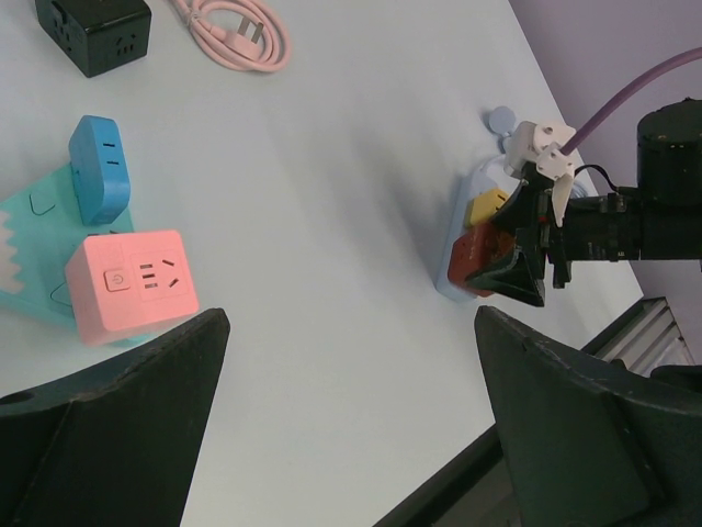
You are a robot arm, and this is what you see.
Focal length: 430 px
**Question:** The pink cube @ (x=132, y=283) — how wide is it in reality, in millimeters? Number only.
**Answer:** 74

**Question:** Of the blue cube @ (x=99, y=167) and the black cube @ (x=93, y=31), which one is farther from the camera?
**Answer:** black cube

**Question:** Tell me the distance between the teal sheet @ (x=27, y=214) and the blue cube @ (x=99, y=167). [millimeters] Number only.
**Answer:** 63

